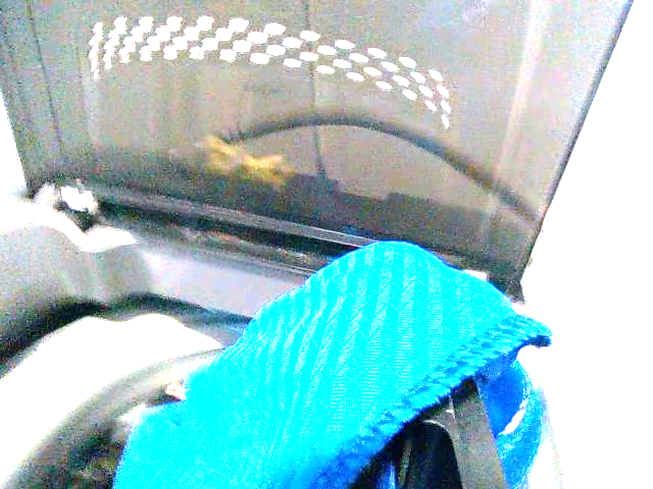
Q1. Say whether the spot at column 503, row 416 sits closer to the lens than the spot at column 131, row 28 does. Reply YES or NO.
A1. YES.

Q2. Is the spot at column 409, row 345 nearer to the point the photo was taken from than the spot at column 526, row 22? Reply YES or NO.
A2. YES.

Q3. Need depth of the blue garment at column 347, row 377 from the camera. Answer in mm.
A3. 70

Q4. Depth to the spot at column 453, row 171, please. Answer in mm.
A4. 273

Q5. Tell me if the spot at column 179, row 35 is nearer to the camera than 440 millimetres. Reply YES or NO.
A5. YES.

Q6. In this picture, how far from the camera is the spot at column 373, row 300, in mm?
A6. 83

